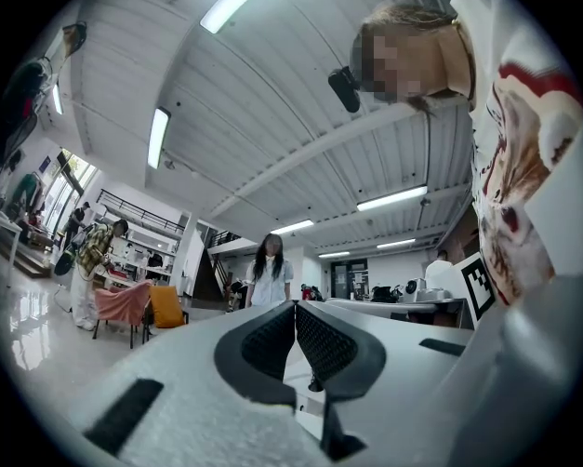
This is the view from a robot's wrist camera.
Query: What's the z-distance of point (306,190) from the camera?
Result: 265 cm.
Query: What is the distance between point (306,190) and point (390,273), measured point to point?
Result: 512 cm.
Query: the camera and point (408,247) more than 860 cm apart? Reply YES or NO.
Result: NO.
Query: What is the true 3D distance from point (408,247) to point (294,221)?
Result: 479 cm.
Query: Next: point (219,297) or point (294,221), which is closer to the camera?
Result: Point (294,221).
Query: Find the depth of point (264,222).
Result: 408 cm.
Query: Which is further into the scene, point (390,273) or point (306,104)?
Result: Point (390,273).
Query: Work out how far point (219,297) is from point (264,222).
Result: 421 cm.
